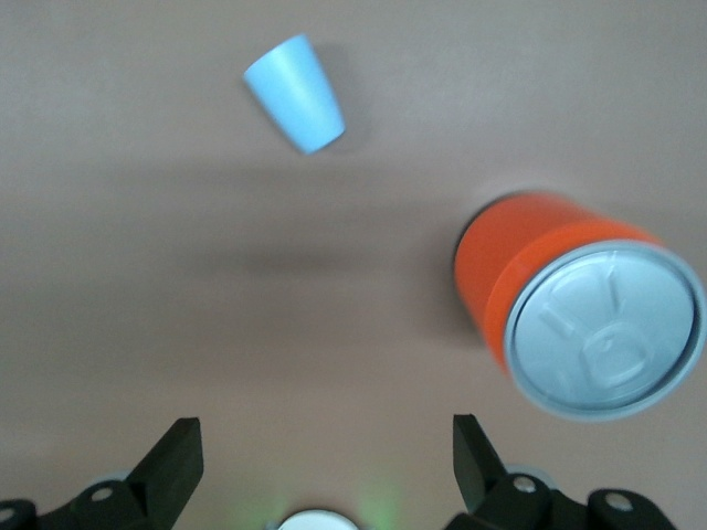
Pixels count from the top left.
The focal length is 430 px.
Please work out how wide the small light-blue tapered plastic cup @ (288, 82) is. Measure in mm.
~72 mm.
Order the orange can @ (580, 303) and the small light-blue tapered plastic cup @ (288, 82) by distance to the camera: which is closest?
The orange can.
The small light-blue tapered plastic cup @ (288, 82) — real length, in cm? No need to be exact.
~11 cm.
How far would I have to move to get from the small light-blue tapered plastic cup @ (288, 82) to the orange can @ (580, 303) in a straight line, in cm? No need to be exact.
~34 cm.
